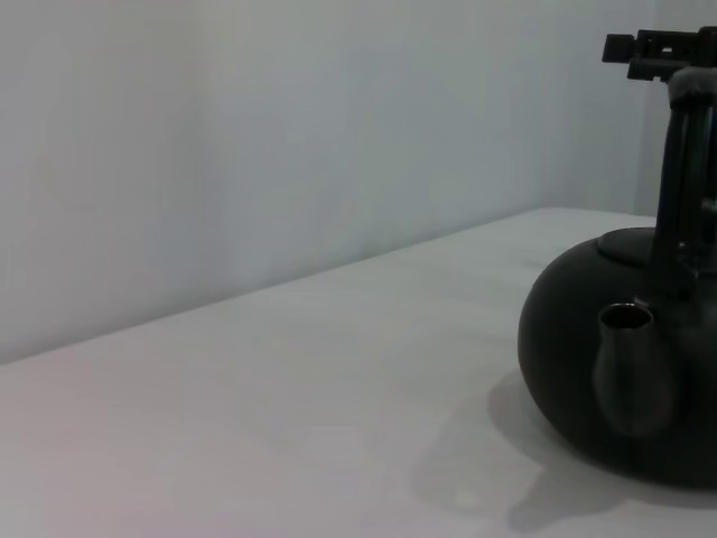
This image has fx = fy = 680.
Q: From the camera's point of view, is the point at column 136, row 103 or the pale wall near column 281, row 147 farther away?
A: the pale wall near column 281, row 147
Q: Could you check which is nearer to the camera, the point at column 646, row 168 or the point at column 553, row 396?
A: the point at column 553, row 396
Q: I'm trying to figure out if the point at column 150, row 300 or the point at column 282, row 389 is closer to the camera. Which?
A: the point at column 282, row 389
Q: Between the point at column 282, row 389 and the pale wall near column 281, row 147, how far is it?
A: 237 millimeters
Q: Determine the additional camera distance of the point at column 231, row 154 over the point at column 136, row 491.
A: 217 millimeters
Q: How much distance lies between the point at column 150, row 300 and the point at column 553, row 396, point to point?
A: 316 millimeters
